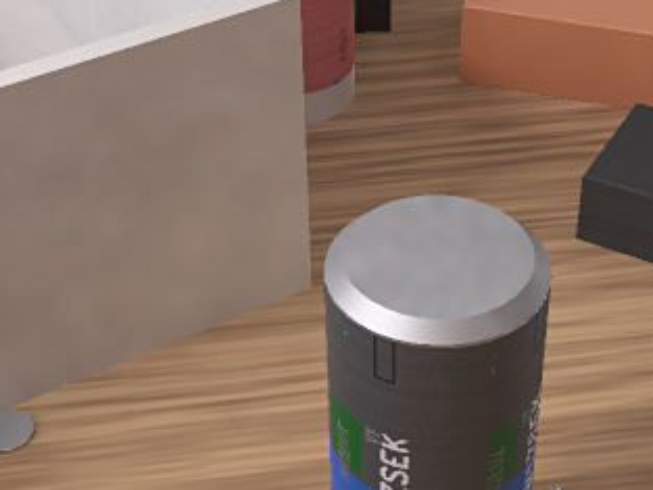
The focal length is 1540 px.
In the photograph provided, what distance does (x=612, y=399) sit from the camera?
50.4 cm

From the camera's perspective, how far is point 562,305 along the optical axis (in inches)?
21.28

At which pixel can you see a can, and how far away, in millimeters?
(432,430), 354 millimeters

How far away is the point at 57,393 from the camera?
51.3cm

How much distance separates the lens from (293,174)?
1.692 feet

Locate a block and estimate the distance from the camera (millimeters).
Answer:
(608, 30), 613 millimeters

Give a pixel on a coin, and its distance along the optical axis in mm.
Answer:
[7, 432], 497 mm

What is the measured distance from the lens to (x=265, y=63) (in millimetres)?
483

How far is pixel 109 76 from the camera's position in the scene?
456 millimetres
